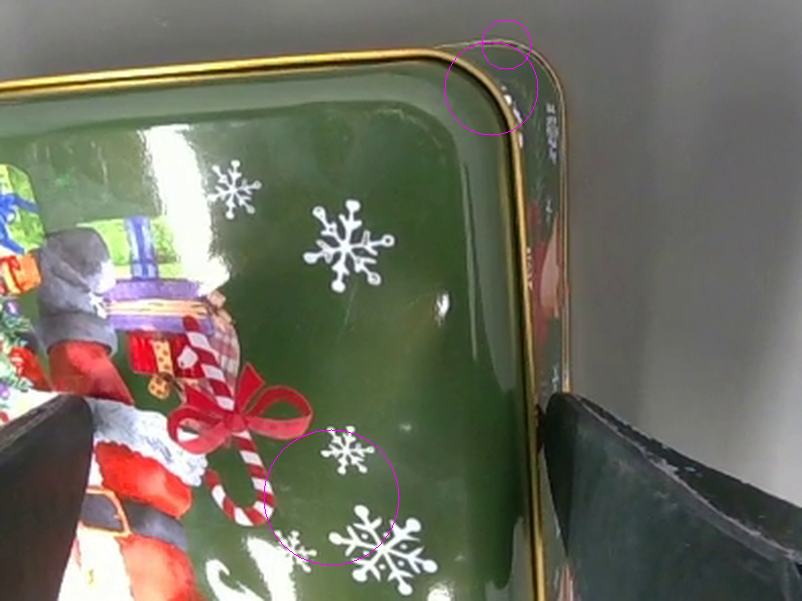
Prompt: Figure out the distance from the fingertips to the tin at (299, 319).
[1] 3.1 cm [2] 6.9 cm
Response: [1]

